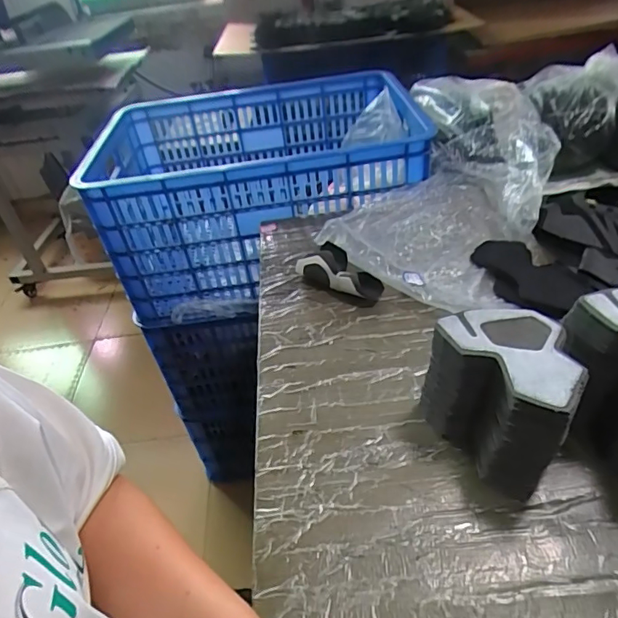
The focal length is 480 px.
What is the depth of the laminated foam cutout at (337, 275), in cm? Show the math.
Opposite edges: (300, 258), (380, 298)
True size ≈ 12.0 cm
Apparent size = √((380 - 300)² + (298 - 258)²) = 89 px
Depth = focal length × true size / apparent size = 480 × 12.0 / 89 = 64.7 cm
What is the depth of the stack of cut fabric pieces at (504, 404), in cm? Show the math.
Opposite edges: (513, 308), (513, 499)
True size ≈ 17.3 cm
Apparent size = 499 - 308 = 191 px
Depth = focal length × true size / apparent size = 480 × 17.3 / 191 = 43.5 cm
